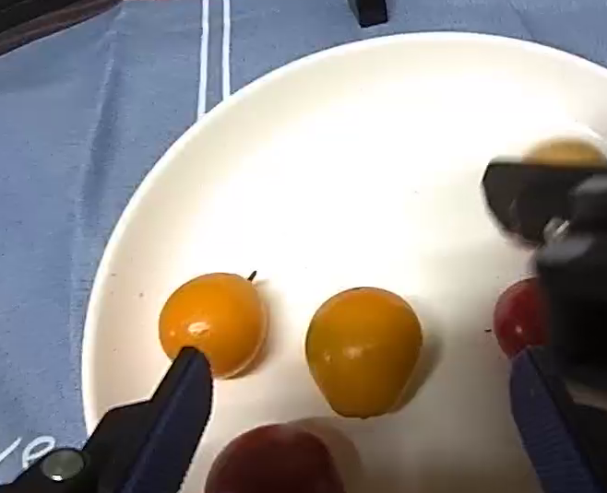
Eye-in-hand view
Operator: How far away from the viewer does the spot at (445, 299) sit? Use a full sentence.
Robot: The z-distance from the camera to the spot at (445, 299) is 203 mm.
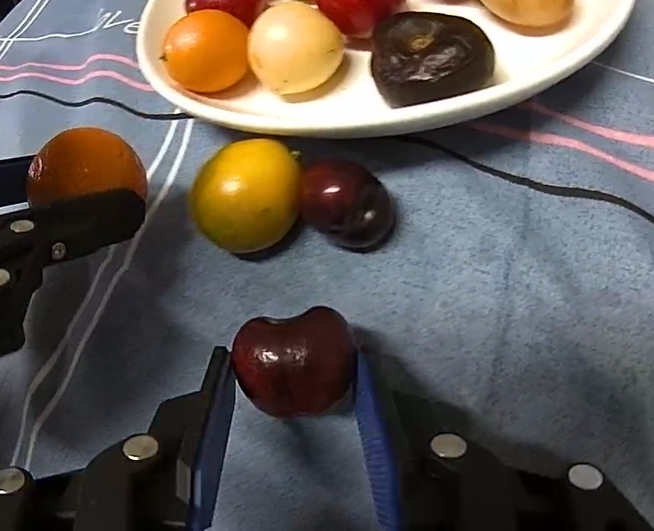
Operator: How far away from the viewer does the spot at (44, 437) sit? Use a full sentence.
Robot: The z-distance from the camera to the spot at (44, 437) is 158 mm.
